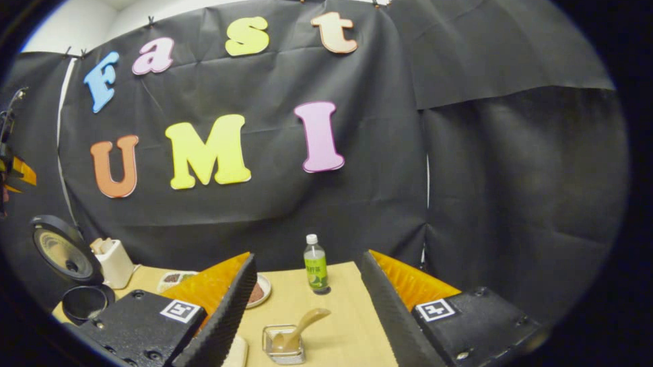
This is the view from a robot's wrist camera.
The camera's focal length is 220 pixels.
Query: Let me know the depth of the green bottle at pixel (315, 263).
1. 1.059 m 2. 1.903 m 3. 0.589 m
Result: 3
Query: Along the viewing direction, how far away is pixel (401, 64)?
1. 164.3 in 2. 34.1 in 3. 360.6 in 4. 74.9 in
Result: 2
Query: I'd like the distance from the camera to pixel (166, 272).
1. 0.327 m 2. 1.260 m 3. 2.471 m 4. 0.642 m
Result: 4
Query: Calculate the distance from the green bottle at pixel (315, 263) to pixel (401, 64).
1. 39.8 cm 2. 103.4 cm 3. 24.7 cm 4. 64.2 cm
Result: 2
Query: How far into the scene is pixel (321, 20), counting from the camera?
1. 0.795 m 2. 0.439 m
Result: 1
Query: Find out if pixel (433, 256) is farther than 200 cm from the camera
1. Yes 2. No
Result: 2
